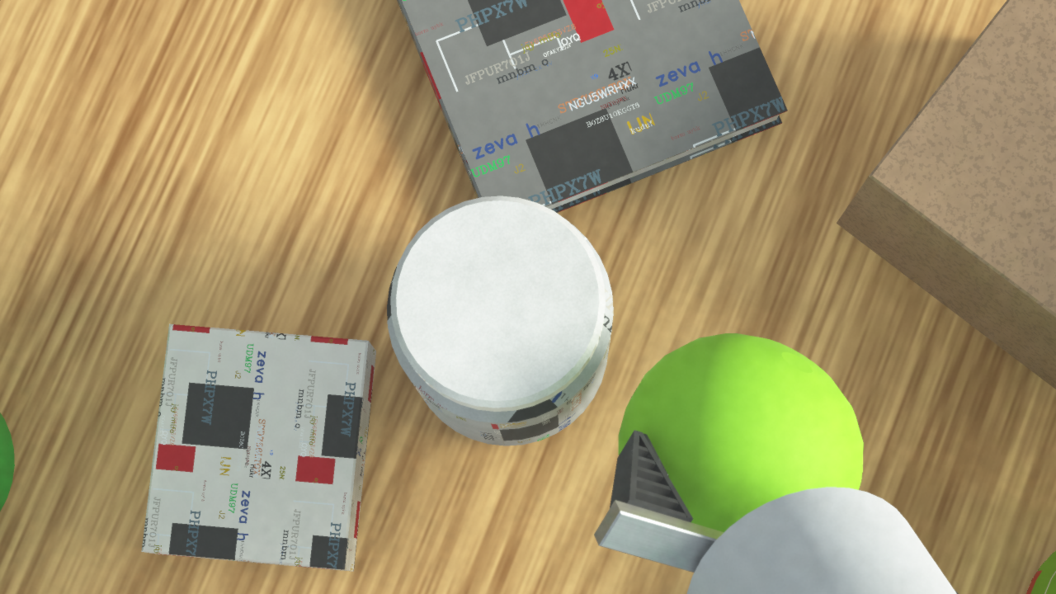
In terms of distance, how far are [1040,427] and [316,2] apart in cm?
32.2

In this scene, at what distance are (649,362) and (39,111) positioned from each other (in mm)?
257

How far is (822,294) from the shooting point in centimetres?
69.4

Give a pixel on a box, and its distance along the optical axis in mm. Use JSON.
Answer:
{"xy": [260, 447], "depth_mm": 660}

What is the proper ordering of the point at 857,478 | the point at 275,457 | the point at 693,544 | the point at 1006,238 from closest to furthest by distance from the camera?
the point at 693,544 → the point at 857,478 → the point at 1006,238 → the point at 275,457

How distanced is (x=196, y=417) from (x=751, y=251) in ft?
0.712

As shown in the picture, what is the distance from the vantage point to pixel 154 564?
26.87 inches

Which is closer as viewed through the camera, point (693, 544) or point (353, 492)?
point (693, 544)

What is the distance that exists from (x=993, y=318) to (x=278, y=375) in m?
0.260

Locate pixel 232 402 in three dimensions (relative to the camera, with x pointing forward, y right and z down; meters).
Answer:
(0.663, -0.107, 0.038)

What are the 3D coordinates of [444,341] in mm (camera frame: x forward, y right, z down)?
(583, -27, 14)

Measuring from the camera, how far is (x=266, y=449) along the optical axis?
2.163 ft

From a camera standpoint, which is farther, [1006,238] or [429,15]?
[429,15]

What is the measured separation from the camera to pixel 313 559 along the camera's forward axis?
0.652 m

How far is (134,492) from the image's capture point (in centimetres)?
68.7

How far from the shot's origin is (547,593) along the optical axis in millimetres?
677

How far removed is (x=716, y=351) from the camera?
553 millimetres

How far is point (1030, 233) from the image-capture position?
61.7cm
